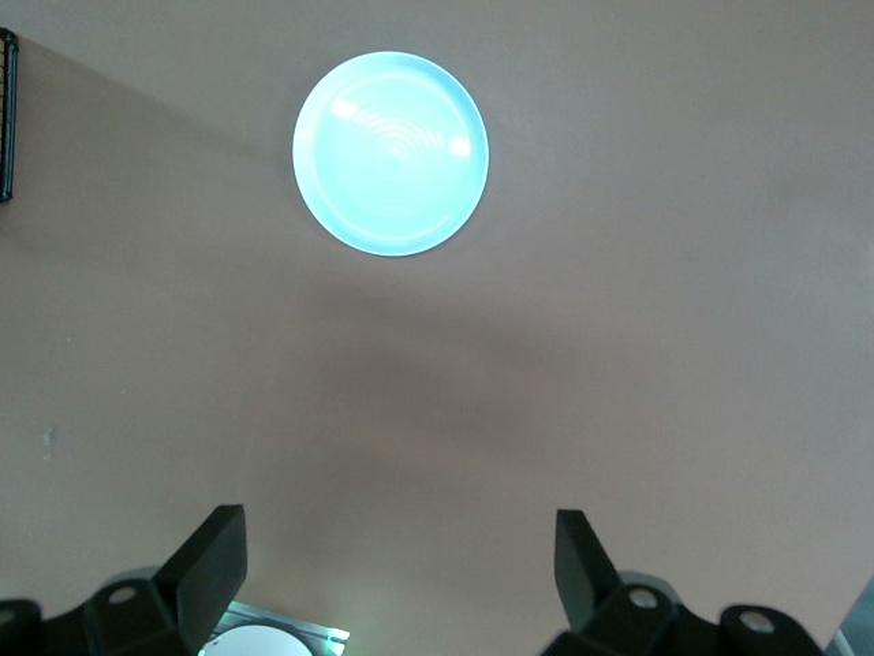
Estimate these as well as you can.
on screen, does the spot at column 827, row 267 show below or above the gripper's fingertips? In the image, the spot at column 827, row 267 is above the gripper's fingertips.
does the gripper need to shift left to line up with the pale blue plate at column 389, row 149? Yep.
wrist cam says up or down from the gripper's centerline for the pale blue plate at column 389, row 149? Should be up.
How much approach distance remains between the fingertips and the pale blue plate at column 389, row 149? Roughly 37.2 centimeters ahead of the tips.
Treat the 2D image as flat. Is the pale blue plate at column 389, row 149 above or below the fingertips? In the 2D image, the pale blue plate at column 389, row 149 is above the fingertips.
